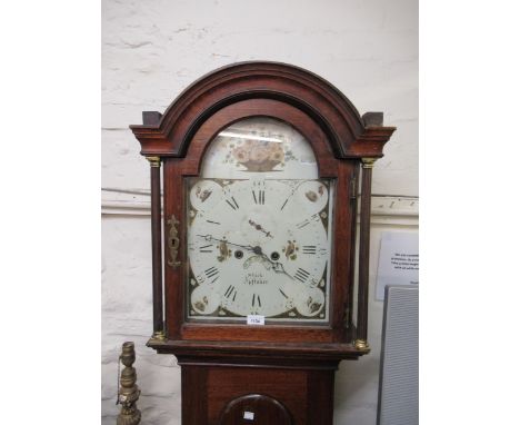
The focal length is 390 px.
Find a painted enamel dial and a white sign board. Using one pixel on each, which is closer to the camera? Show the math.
Painted enamel dial: pixel (260, 229), depth ≈ 82.1 cm
White sign board: pixel (397, 260), depth ≈ 109.1 cm
Comparison: 82.1 < 109.1
Closer: painted enamel dial
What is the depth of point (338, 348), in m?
0.800
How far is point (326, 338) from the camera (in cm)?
81.4
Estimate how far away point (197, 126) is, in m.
0.795
